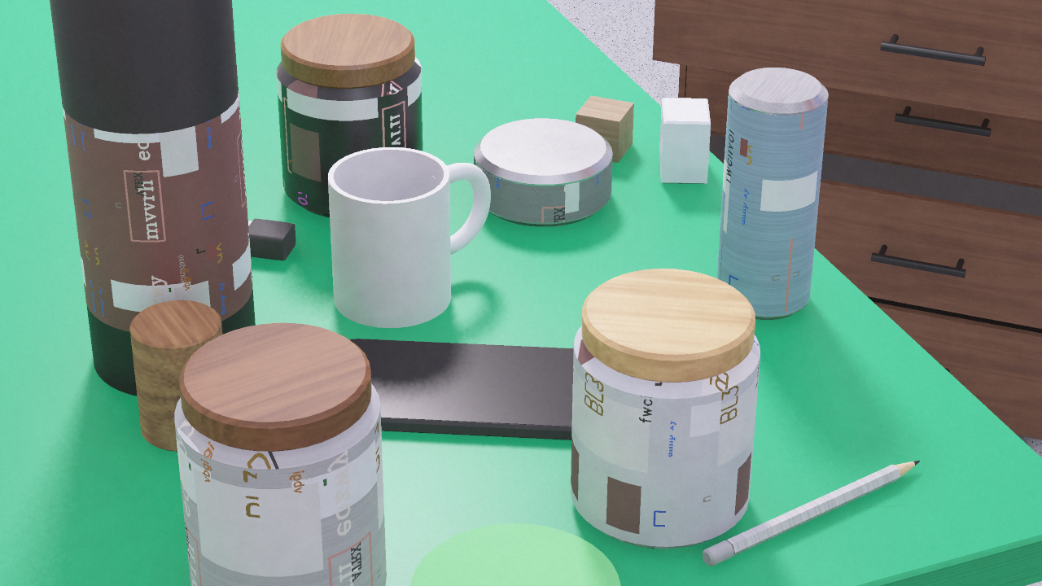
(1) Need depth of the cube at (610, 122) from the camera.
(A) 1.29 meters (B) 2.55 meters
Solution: (A) 1.29 meters
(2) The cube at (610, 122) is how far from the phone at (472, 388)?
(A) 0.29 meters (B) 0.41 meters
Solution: (A) 0.29 meters
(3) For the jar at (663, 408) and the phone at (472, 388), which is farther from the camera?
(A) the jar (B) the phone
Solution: (B) the phone
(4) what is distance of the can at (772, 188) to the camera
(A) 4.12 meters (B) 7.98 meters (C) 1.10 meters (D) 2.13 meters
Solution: (C) 1.10 meters
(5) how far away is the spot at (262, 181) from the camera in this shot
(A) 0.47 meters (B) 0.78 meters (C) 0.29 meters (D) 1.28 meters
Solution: (D) 1.28 meters
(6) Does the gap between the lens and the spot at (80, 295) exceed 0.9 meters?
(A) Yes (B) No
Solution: (A) Yes
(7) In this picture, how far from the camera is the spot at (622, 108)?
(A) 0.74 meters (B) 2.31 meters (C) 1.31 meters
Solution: (C) 1.31 meters
